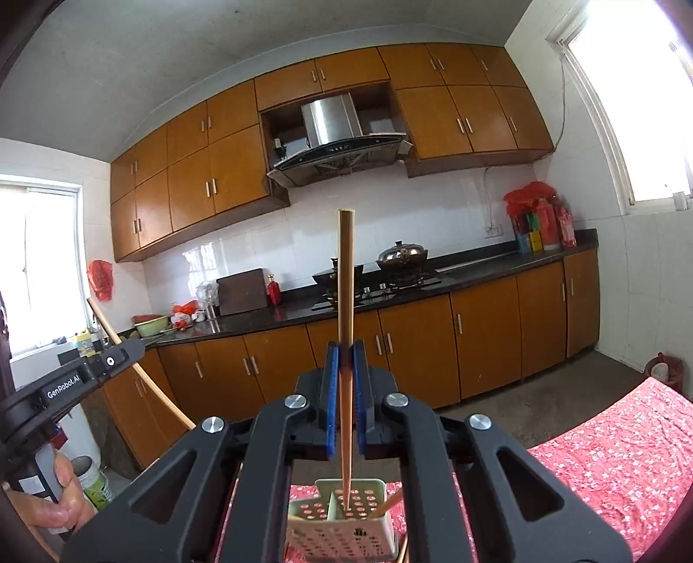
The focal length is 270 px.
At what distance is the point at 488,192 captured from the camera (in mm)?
1770

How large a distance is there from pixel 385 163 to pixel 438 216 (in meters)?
0.545

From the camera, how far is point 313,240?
1.925 m

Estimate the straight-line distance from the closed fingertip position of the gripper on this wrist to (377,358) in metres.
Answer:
1.308

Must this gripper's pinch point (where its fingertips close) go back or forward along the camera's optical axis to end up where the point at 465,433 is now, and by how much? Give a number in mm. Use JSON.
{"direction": "back", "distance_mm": 67}

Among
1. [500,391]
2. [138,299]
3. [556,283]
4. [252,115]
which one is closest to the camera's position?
[556,283]

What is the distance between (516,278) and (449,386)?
0.719m

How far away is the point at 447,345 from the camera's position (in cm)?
133.7

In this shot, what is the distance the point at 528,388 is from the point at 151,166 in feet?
10.338

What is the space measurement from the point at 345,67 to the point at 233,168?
104.3 centimetres

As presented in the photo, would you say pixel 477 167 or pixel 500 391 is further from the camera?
pixel 477 167

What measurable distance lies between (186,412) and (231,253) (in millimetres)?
1301

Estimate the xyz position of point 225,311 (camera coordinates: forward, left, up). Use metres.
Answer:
(1.941, 0.949, -0.235)

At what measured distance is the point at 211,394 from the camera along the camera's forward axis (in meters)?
1.495

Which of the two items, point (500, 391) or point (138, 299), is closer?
point (500, 391)

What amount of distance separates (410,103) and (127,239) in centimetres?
241.0

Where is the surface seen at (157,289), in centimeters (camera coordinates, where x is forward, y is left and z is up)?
(211.5, 181.1, -7.6)

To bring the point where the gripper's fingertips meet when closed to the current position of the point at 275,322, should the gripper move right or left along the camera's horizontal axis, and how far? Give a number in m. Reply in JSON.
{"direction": "left", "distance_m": 0.388}

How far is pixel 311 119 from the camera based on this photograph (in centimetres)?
152.5

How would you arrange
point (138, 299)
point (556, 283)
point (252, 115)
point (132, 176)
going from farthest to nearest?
point (138, 299), point (132, 176), point (252, 115), point (556, 283)

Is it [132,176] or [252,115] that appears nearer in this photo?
[252,115]

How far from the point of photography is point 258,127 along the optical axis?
1.499 m

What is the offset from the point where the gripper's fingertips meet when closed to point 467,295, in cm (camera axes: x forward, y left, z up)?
(117.0, -63.7, -3.4)

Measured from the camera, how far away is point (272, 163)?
161.8 centimetres

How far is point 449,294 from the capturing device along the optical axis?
1308 millimetres

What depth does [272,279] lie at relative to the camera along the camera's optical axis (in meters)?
1.903

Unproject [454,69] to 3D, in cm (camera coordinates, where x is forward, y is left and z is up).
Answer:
(133.5, -76.8, 150.7)
